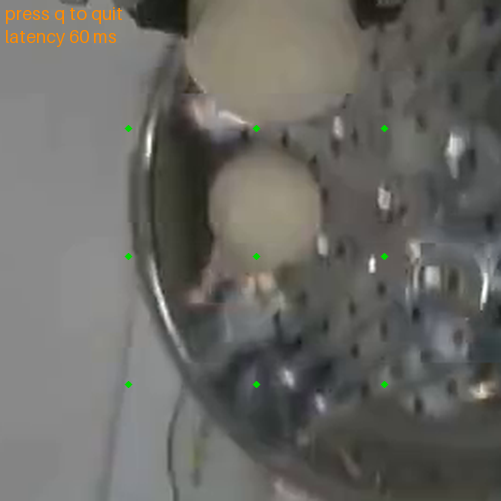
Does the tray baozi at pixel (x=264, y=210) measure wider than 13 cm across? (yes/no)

No

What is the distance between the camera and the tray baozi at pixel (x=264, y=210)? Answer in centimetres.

36.2

